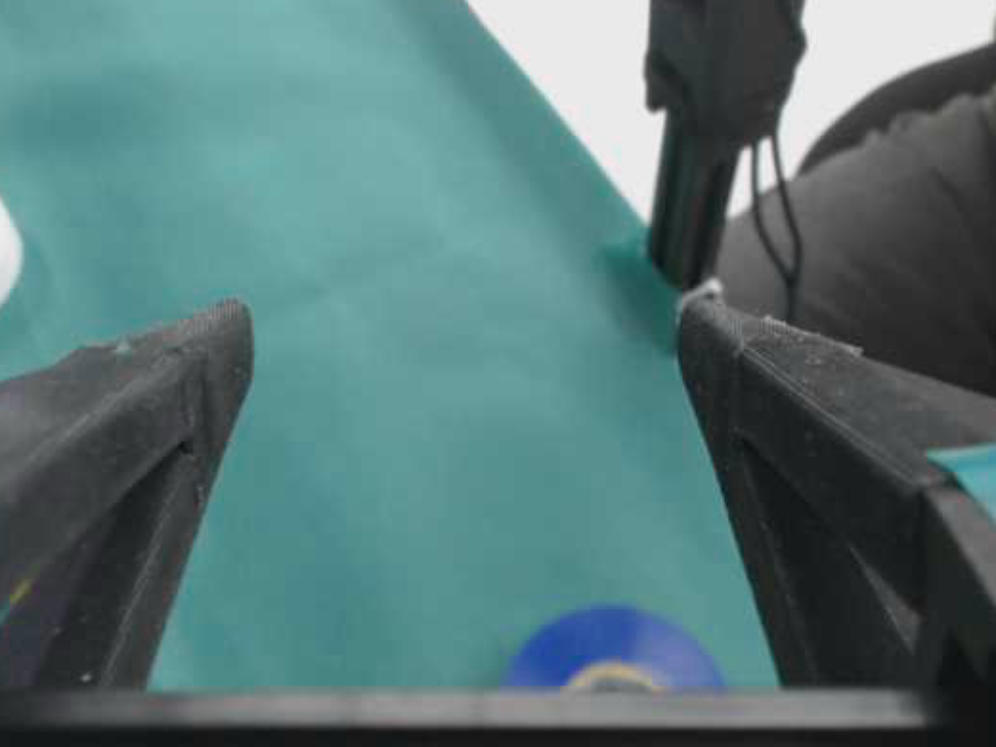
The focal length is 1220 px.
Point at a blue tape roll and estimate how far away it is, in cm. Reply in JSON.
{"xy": [614, 646], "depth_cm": 39.1}
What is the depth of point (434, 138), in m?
0.53
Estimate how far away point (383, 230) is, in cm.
50.8
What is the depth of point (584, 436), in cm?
45.2
